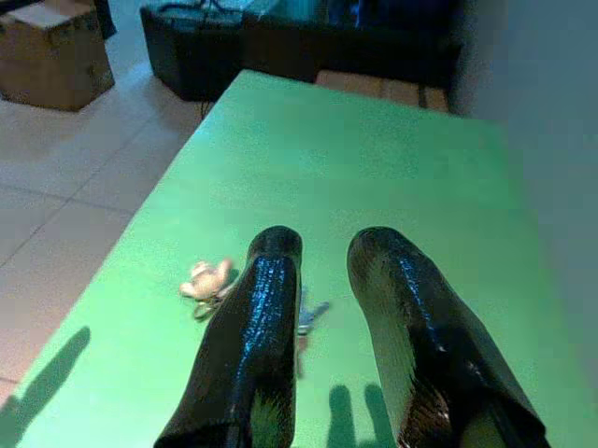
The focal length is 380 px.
From where this photo was taken, how far away is the surface at x=232, y=154? A rough figure will do. 48 cm
What is the distance between the camera and the surface at x=173, y=364? A rough figure will do. 29 cm
Tell me how far into the scene the surface at x=141, y=268 sits, measured from the camera. A rough figure will do. 35 cm
If I drew a straight line from the surface at x=426, y=35 to the surface at x=141, y=268, how long would it be? A rough figure will do. 86 cm
How far does the camera sit from the surface at x=426, y=35? A rough figure will do. 90 cm
